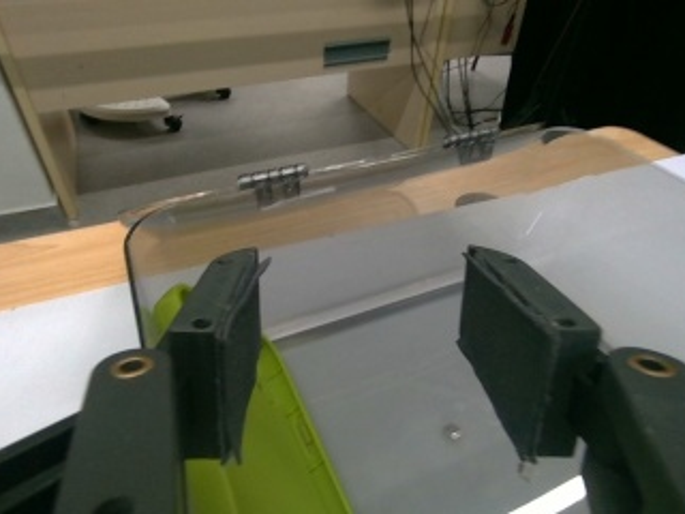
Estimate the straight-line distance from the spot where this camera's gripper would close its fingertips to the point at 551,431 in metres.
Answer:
0.052

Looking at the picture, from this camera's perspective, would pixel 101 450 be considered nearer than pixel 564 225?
Yes

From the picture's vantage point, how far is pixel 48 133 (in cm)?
121.1

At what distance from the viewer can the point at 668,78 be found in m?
1.217

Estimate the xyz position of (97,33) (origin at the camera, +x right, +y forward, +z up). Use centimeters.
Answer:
(-58.3, 106.3, 53.2)

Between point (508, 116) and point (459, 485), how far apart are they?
56.13 inches

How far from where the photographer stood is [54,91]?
110.3 cm

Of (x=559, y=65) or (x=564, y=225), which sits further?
(x=559, y=65)

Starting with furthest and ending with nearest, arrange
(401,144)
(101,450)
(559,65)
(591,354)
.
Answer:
(401,144) > (559,65) > (591,354) > (101,450)

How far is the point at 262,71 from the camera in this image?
1299 millimetres

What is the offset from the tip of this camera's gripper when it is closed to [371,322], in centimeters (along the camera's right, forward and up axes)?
(1.3, 15.2, -3.0)

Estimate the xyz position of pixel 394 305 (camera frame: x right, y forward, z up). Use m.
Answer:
(0.030, 0.277, -0.028)

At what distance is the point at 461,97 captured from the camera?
170.8 centimetres

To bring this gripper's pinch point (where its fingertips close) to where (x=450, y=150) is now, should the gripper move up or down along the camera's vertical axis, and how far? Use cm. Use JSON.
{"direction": "up", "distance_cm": 5.8}

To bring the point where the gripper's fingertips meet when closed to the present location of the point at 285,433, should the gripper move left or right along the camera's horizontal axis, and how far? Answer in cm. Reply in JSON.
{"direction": "left", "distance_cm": 2.9}

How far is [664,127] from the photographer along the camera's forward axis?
4.142 ft

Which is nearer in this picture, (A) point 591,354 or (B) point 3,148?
(A) point 591,354

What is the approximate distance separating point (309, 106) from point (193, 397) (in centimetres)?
201.5

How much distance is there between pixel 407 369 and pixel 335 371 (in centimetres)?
3.8

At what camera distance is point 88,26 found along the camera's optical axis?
41.23 inches

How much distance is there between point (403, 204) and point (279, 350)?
10.0 cm

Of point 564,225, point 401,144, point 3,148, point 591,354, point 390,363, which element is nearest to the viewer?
point 591,354

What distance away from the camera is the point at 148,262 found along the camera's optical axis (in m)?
0.168

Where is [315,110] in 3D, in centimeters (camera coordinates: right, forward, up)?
(-11.5, 193.6, 61.3)

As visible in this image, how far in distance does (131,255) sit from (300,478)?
11.4 cm

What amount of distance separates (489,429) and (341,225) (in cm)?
11.8

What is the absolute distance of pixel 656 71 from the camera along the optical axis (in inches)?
48.80
